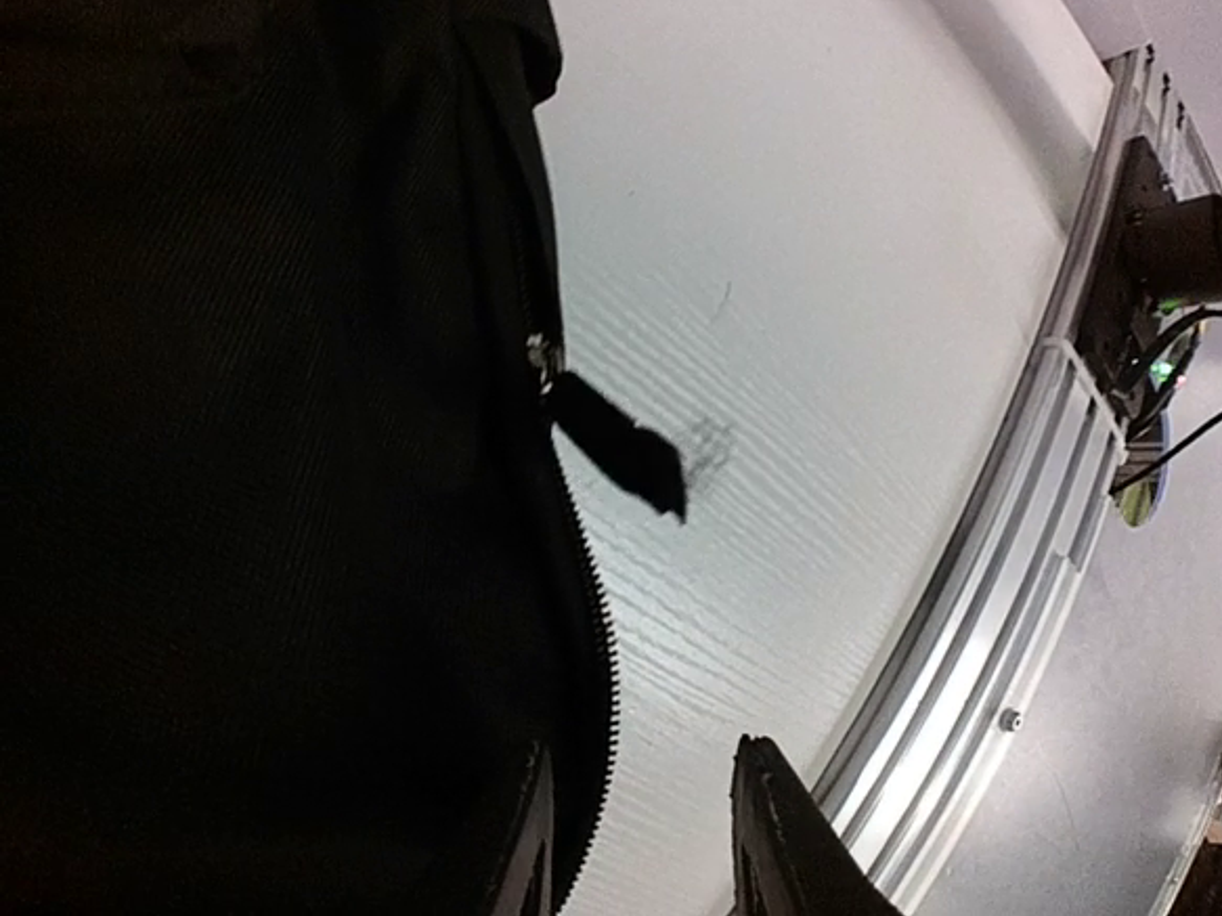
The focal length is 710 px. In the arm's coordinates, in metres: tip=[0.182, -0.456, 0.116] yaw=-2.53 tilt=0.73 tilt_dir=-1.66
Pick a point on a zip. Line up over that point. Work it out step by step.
Zip: pixel (590, 686)
Spot straight below the gripper: (465, 623)
Error right in the picture ≈ 0.038 m
Error up in the picture ≈ -0.023 m
Picture right, in the arm's axes = (cos(yaw), sin(yaw)) = (cos(-2.53), sin(-2.53)) = (-0.819, -0.574)
Picture up, in the arm's axes = (-sin(yaw), cos(yaw)) = (0.574, -0.819)
Move = error right * picture right + error up * picture up = 0.038 * (-0.819, -0.574) + (-0.023) * (0.574, -0.819) = (-0.044, -0.003) m
Target = tip + move = (0.182, -0.456) + (-0.044, -0.003) = (0.138, -0.459) m
Distance to move = sqrt((-0.044)^2 + (-0.003)^2) = 0.044 m
Lined up already (within 0.02 m)? 0.044 >= 0.02, so no
